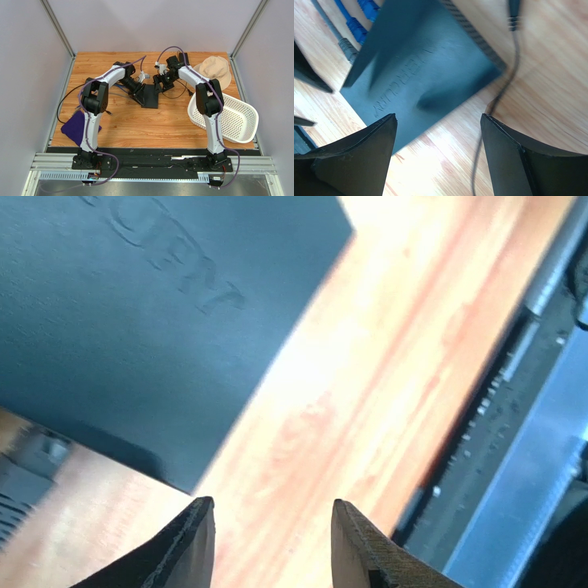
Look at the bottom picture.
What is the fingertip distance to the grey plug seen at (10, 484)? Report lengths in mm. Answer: 68 millimetres in a straight line.
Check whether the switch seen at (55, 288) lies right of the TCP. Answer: No
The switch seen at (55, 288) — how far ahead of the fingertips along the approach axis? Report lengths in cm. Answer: Looks like 1.1 centimetres.
